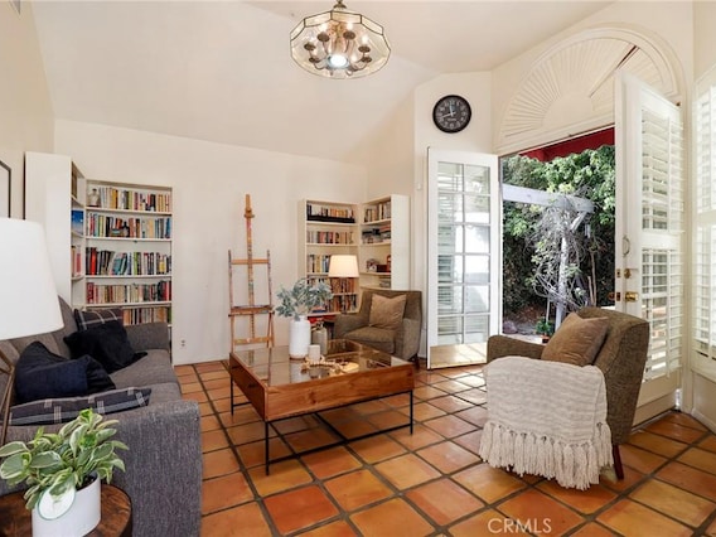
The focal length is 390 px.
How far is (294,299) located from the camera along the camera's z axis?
8.66ft

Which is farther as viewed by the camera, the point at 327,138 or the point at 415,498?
the point at 327,138

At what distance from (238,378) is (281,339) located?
2305mm

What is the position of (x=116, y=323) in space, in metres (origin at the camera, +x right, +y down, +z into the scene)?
(-1.76, 0.40, 2.89)

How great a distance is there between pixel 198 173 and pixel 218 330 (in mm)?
1778

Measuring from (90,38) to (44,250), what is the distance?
3239 mm

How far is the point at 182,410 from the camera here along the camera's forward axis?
4.54 ft

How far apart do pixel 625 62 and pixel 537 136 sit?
0.90m

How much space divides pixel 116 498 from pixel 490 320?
378 centimetres

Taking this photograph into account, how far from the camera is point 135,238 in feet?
13.1

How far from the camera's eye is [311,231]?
4.92 metres

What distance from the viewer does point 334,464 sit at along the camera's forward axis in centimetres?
215

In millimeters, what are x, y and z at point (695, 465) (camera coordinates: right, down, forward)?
(1844, 1078, 2067)

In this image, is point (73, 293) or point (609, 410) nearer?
point (609, 410)

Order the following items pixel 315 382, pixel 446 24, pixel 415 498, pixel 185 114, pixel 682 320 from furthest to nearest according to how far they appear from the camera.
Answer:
pixel 185 114
pixel 446 24
pixel 682 320
pixel 315 382
pixel 415 498

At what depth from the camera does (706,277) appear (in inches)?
96.1

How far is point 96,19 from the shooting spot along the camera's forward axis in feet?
10.4

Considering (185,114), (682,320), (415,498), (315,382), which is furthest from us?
(185,114)

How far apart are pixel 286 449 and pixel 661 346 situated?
8.27ft

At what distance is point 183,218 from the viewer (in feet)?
14.1

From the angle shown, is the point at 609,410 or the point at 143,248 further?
the point at 143,248

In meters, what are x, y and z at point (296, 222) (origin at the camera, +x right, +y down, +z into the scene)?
(-0.76, -0.58, 4.89)

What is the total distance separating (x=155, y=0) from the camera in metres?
3.12
